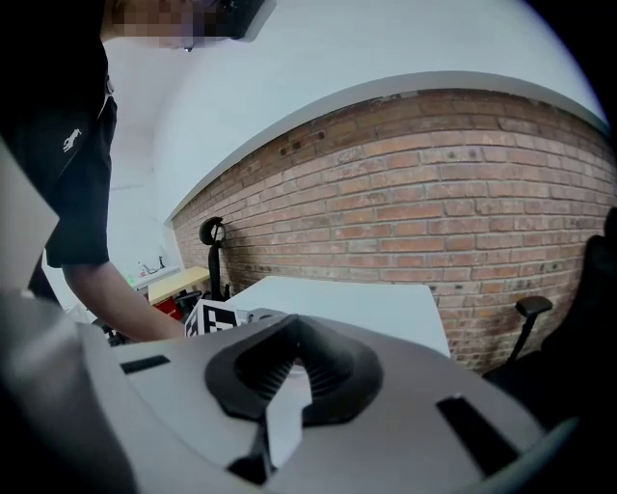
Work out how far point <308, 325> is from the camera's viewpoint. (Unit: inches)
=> 3.7
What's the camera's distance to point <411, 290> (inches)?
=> 17.0
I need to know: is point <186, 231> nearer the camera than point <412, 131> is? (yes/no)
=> no
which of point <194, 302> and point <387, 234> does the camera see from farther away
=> point <194, 302>
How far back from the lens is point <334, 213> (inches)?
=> 22.0
